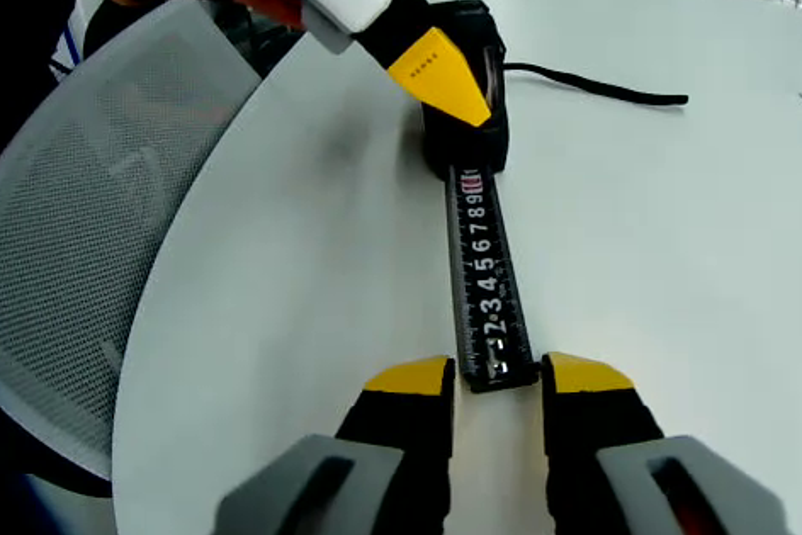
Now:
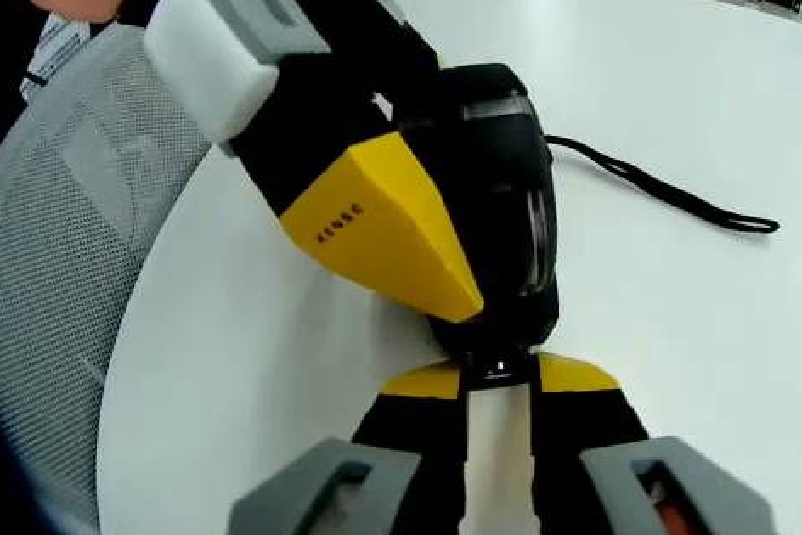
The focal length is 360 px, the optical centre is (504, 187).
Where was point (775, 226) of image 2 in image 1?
[686, 98]
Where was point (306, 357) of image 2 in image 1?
[353, 205]
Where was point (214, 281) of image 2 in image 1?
[263, 185]
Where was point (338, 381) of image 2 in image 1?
[380, 212]
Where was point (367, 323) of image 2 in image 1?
[399, 175]
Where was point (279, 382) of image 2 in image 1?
[330, 227]
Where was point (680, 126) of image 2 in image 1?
[607, 57]
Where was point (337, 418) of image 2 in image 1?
[381, 234]
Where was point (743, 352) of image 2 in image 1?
[672, 167]
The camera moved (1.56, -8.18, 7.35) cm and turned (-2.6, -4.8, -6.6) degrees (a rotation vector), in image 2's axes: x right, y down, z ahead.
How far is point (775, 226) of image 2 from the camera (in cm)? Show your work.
Same point in image 1: (686, 98)
Lens distortion: too large to triangulate
Depth: about 16.0 cm
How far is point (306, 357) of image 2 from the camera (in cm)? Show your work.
Same point in image 1: (353, 205)
Lens distortion: too large to triangulate
Depth: about 12.6 cm
